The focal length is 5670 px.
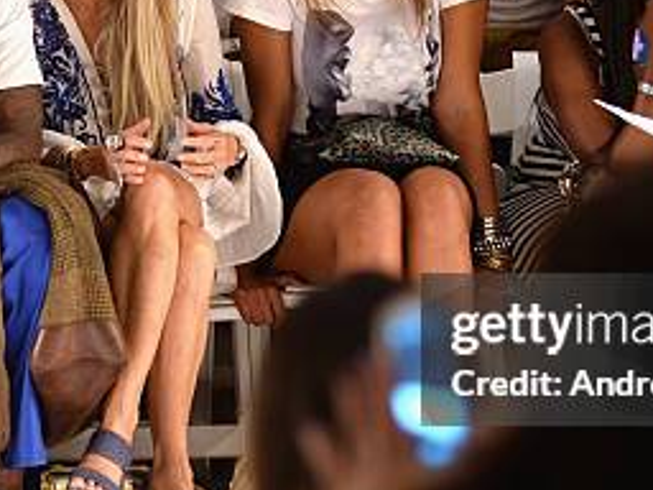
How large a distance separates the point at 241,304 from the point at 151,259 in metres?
0.50

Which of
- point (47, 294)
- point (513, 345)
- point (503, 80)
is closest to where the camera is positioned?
point (513, 345)

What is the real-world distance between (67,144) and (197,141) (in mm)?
262

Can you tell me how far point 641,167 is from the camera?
315cm

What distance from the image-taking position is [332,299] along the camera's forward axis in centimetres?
302

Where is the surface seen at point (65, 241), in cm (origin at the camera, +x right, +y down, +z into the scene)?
(-41, -1, 883)

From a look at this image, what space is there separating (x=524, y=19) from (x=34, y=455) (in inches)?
122

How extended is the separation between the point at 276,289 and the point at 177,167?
32 centimetres

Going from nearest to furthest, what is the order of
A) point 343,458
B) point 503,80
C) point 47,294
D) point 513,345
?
point 343,458 → point 513,345 → point 47,294 → point 503,80

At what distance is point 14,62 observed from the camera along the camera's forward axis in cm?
924

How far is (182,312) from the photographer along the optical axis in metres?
9.22

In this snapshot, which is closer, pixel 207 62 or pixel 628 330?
pixel 628 330

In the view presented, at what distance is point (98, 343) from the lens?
8805mm

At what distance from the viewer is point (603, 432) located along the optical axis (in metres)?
2.94

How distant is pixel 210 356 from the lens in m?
10.5

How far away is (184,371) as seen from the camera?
9.23 m

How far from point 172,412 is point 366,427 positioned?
623 cm

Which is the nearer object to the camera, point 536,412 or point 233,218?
point 536,412

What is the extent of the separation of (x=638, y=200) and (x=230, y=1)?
7019mm

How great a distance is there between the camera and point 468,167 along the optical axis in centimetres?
994

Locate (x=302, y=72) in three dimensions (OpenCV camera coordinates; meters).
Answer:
(-0.04, -0.30, 10.04)

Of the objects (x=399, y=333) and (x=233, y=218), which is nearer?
(x=399, y=333)

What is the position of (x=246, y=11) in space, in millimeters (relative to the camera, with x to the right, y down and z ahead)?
(-141, -410, 9964)
